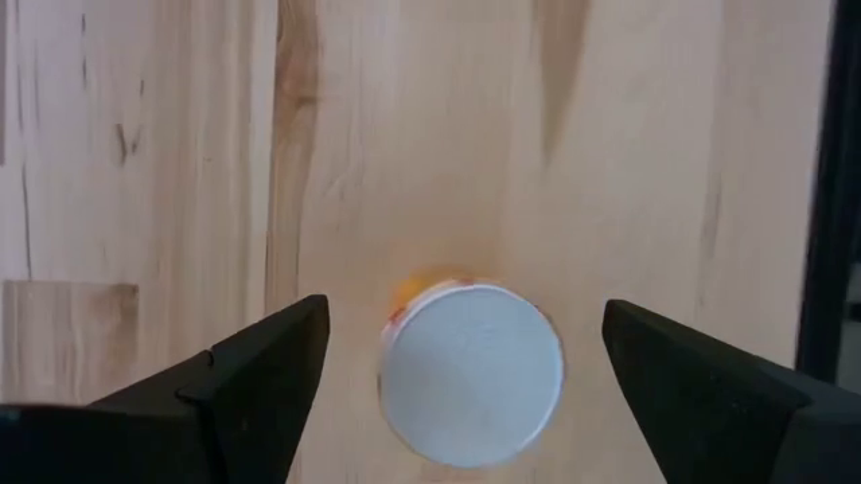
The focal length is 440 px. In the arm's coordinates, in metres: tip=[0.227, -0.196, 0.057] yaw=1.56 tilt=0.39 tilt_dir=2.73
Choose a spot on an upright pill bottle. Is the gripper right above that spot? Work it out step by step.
Upright pill bottle: pixel (470, 373)
Where the gripper would land: (473, 321)
Error right in the picture: about -0.002 m
Error up in the picture: about -0.012 m
Picture right, in the arm's axes = (cos(yaw), sin(yaw)) = (cos(1.56), sin(1.56)) = (0.011, 1.000)
Picture up, in the arm's axes = (-sin(yaw), cos(yaw)) = (-1.000, 0.011)
Move = error right * picture right + error up * picture up = -0.002 * (0.011, 1.000) + (-0.012) * (-1.000, 0.011) = (0.012, -0.002) m
New position = tip + move = (0.227, -0.196) + (0.012, -0.002) = (0.239, -0.198) m
Distance to move = sqrt(0.012^2 + (-0.002)^2) = 0.012 m
Lined up (within 0.02 m)? 0.012 < 0.02, so yes
